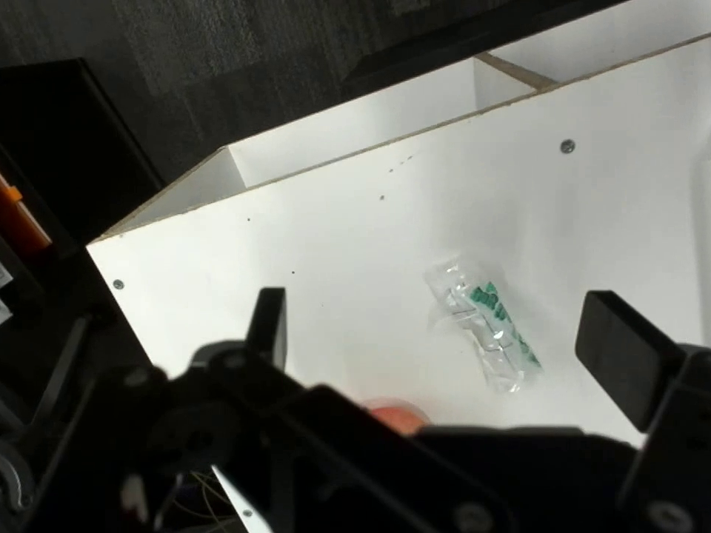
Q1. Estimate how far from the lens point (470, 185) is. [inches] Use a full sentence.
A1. The z-distance from the camera to point (470, 185) is 12.5 in.

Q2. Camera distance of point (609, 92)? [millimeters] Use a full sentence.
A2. The distance between the lens and point (609, 92) is 293 mm.

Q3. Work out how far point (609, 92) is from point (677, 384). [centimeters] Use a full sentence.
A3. The segment joining point (609, 92) and point (677, 384) has a length of 23.3 cm.

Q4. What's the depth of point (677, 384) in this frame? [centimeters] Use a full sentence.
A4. Looking through the camera, point (677, 384) is about 10.4 cm away.

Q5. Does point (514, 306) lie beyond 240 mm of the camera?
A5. yes

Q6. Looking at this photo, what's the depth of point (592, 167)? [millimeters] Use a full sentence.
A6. The distance between the lens and point (592, 167) is 309 mm.

